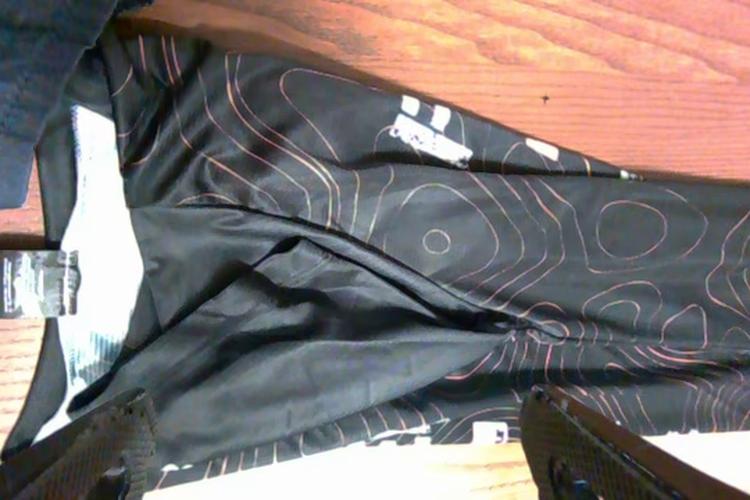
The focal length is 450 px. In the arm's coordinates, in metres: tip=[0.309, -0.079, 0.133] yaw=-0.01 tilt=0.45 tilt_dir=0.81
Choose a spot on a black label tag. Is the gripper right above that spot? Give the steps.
Black label tag: pixel (3, 281)
Going straight down, the gripper lands at: (250, 283)
Offset right in the image ≈ -0.105 m
Offset up in the image ≈ 0.006 m
Image right, in the arm's axes = (cos(yaw), sin(yaw)) = (cos(-0.01), sin(-0.01)) = (1.000, -0.010)
Image up, in the arm's axes = (-sin(yaw), cos(yaw)) = (0.010, 1.000)
Move = offset right × image right + offset up × image up = -0.105 × (1.000, -0.010) + 0.006 × (0.010, 1.000) = (-0.105, 0.007) m
Target = tip + move = (0.309, -0.079) + (-0.105, 0.007) = (0.204, -0.072) m
Distance to move = √((-0.105)² + 0.007²) = 0.105 m
Lined up (within 0.02 m)? 0.105 ≥ 0.02, so no
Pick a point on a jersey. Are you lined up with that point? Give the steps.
Jersey: pixel (447, 250)
Going straight down, the gripper lands at: (250, 283)
Offset right in the image ≈ 0.108 m
Offset up in the image ≈ 0.013 m
Image right, in the arm's axes = (cos(yaw), sin(yaw)) = (cos(-0.01), sin(-0.01)) = (1.000, -0.010)
Image up, in the arm's axes = (-sin(yaw), cos(yaw)) = (0.010, 1.000)
Move = offset right × image right + offset up × image up = 0.108 × (1.000, -0.010) + 0.013 × (0.010, 1.000) = (0.108, 0.012) m
Target = tip + move = (0.309, -0.079) + (0.108, 0.012) = (0.417, -0.067) m
Distance to move = √(0.108² + 0.012²) = 0.109 m
Lined up (within 0.02 m)? 0.109 ≥ 0.02, so no
